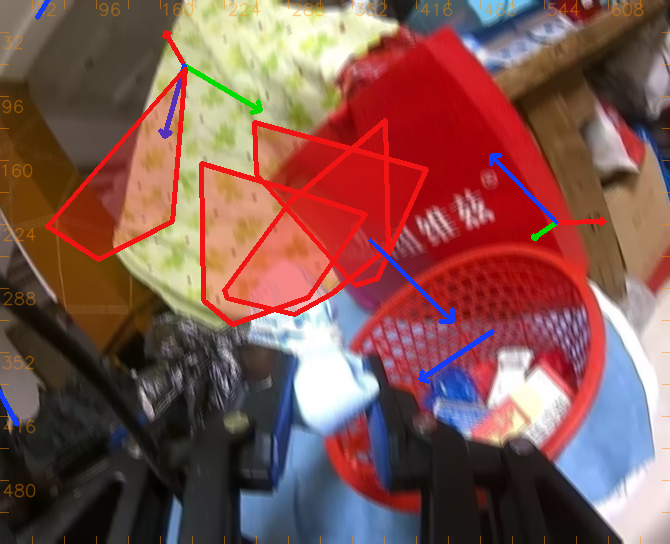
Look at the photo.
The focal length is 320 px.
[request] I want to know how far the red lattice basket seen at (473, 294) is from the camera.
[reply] From the lens, the red lattice basket seen at (473, 294) is about 312 millimeters away.
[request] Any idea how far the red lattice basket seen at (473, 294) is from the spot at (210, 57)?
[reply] The distance separating the red lattice basket seen at (473, 294) and the spot at (210, 57) is roughly 1285 millimeters.
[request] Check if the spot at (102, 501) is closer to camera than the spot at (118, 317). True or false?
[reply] true
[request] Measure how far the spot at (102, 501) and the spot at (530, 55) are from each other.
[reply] A string stretched from the spot at (102, 501) to the spot at (530, 55) would measure 599 millimeters.
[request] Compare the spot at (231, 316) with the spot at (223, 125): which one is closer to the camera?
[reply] Comparing the spot at (231, 316) and the spot at (223, 125), the smaller distance from the camera belongs to the spot at (223, 125).
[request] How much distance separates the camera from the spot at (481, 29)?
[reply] Seen from the camera, the spot at (481, 29) lies at a depth of 356 millimeters.
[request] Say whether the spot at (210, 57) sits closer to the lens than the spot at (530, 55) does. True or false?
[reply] false
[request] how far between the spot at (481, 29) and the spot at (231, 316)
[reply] The distance separating the spot at (481, 29) and the spot at (231, 316) is roughly 1289 millimeters.
